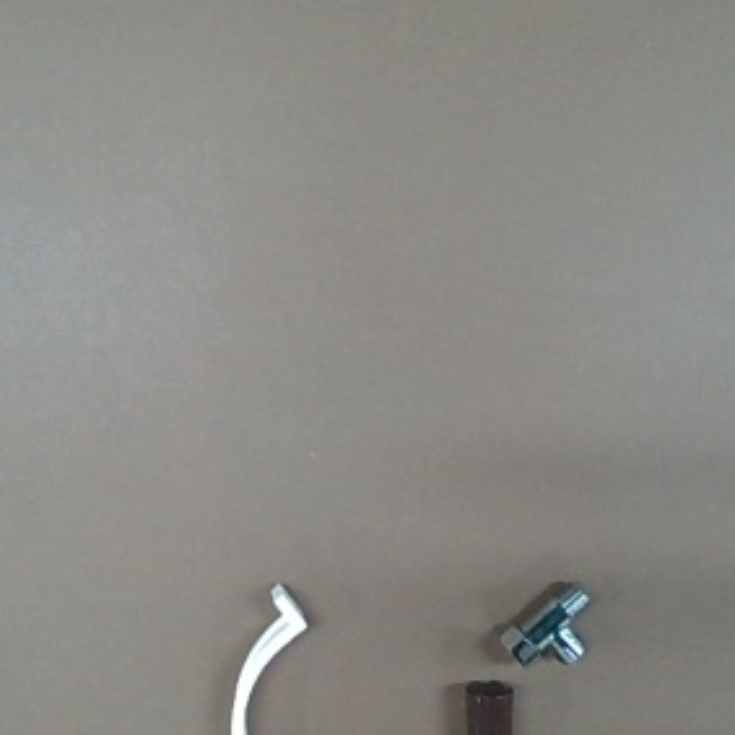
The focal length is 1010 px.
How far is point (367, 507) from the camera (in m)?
0.62
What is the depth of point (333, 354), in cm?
61.0
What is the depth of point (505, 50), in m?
0.60
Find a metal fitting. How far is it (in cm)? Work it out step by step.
Location: (544, 632)
Edge pixels: (519, 664), (587, 604)
Size in the image = sqrt((587 - 519)^2 + (664 - 604)^2) = 91 px
Real size: about 5.6 cm
Depth = focal length * real size / size in the image = 1010 * 5.6 / 91 = 62.2 cm
